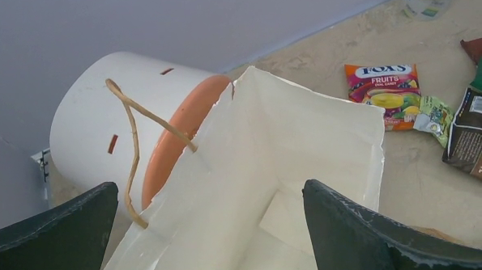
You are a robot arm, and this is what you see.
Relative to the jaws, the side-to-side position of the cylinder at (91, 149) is 14.9 centimetres left.
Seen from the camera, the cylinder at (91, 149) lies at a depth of 36.9 centimetres.
